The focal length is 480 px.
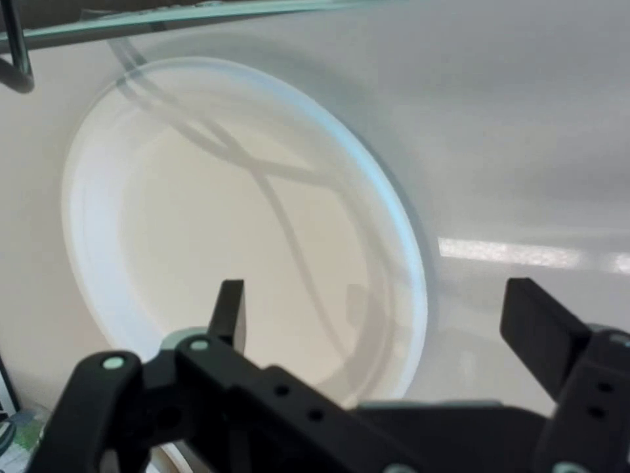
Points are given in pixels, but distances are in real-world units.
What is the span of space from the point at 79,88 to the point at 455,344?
0.800 ft

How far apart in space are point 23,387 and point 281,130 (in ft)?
1.208

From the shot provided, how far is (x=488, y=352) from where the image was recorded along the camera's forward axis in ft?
0.743

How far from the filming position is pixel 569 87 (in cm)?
17.7

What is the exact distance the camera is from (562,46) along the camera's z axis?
174 millimetres

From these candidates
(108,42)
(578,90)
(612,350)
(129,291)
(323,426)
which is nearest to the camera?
(323,426)

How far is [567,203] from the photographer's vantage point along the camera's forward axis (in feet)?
0.626

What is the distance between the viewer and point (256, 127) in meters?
0.226

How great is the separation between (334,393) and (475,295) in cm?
9.6

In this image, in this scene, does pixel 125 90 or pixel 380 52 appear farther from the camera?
pixel 125 90

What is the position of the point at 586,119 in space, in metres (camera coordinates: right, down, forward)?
(0.097, -0.042, 0.179)

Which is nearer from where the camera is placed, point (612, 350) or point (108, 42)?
point (612, 350)

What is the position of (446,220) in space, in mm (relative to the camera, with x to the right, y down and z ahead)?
(56, -7, 211)

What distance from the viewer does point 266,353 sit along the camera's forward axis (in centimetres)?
28.1

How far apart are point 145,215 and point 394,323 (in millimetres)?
156

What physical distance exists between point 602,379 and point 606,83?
11.9 cm

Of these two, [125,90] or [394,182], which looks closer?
[394,182]

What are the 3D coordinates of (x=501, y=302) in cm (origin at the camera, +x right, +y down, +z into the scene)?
(8.1, 2.9, 21.5)

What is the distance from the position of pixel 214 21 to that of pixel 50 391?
349 mm

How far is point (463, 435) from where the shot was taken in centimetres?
8.9

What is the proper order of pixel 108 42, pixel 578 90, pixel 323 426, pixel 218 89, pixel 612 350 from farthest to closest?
pixel 108 42 → pixel 218 89 → pixel 578 90 → pixel 612 350 → pixel 323 426

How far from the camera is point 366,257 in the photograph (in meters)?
0.229

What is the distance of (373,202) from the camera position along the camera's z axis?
208mm
